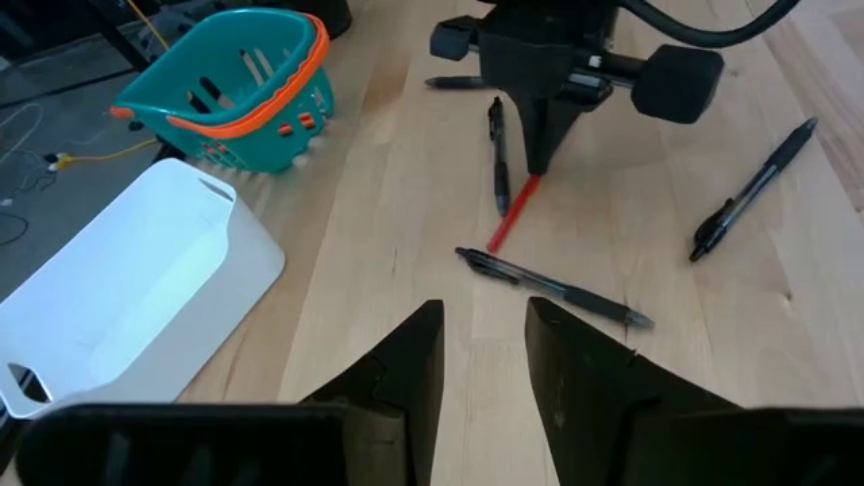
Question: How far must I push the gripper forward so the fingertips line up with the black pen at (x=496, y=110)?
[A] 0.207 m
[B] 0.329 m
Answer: B

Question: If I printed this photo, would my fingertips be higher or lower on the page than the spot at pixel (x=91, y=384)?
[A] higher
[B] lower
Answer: A

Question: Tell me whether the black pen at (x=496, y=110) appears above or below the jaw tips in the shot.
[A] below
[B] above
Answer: B

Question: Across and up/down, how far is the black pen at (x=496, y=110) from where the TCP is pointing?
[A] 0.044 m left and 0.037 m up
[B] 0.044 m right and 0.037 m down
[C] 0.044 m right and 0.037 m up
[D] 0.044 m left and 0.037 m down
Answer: C

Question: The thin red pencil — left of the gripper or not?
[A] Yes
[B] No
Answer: B

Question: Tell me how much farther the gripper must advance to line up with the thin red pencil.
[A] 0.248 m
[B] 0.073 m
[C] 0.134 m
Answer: A

